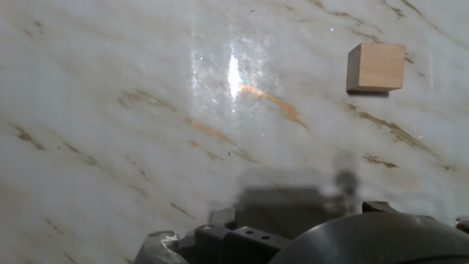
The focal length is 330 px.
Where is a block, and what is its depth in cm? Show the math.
Pixel: (375, 68)
Edges: (348, 66), (403, 69)
Size in the image = √((403 − 348)² + (69 − 66)²) = 55 px
Physical size ≈ 6.2 cm
Depth = focal length × physical size / size in the image = 330 × 6.2 / 55 = 37.2 cm
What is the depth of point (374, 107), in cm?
42.5
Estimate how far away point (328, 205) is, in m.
0.428
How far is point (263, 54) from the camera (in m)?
0.424
